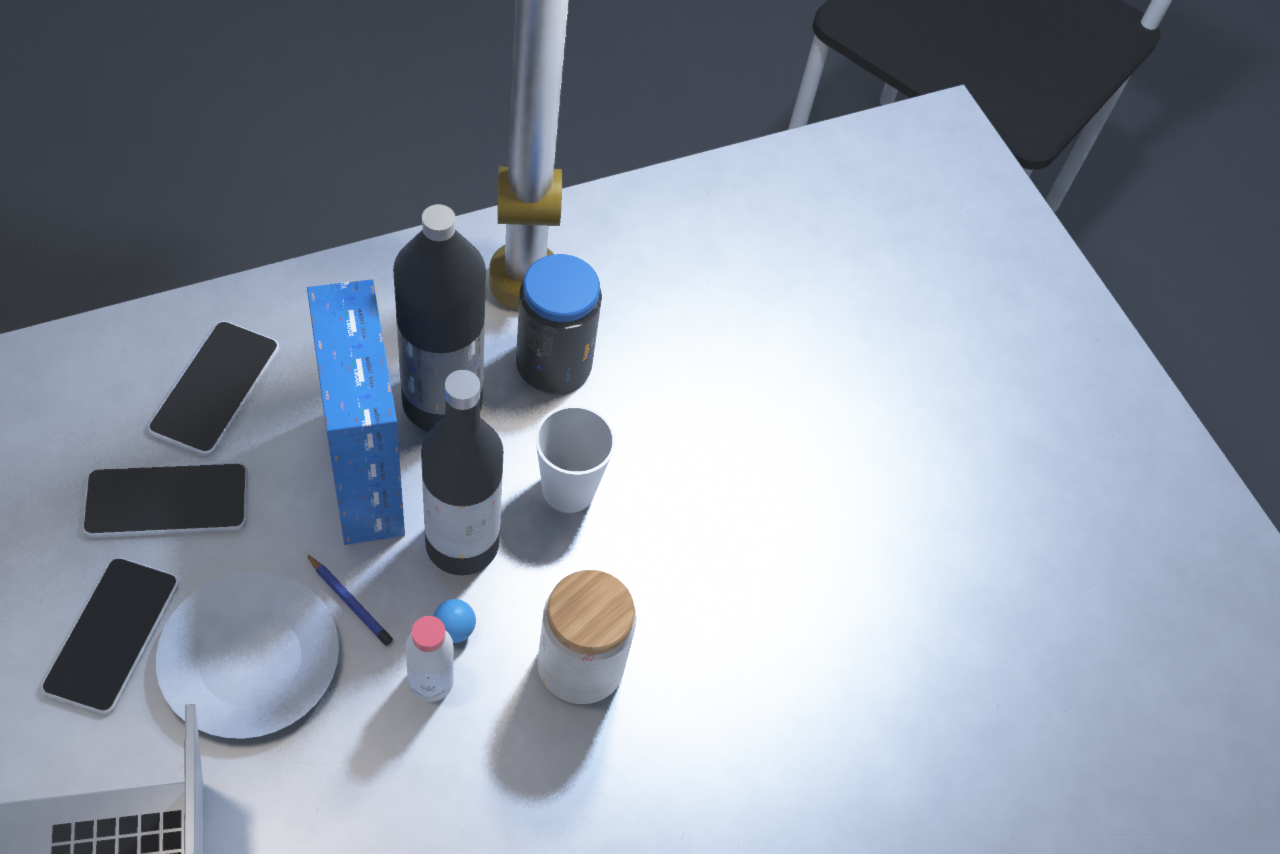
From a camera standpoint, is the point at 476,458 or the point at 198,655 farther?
the point at 198,655

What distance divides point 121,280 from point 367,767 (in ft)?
4.41

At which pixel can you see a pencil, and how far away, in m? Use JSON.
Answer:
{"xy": [351, 601], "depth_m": 1.425}

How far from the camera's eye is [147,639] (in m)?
1.39

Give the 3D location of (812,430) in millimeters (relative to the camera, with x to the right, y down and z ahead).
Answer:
(192, 4, 1600)

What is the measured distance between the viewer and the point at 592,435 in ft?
4.87

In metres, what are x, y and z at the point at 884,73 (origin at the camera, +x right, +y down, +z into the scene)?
(0.377, -0.545, 2.213)

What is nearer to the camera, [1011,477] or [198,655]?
[198,655]

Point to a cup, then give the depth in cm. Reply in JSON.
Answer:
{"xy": [575, 451], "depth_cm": 151.6}

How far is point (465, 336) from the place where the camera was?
1.41m

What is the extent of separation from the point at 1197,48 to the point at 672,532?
2.06 m

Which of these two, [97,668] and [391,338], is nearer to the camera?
[97,668]

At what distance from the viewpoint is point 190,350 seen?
1.57 m

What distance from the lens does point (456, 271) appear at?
1337 mm

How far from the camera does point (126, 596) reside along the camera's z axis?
140.5cm

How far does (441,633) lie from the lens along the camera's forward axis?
4.261 ft

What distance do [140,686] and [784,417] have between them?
728 millimetres

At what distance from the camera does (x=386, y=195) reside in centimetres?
255.9

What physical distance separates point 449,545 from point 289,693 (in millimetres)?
206
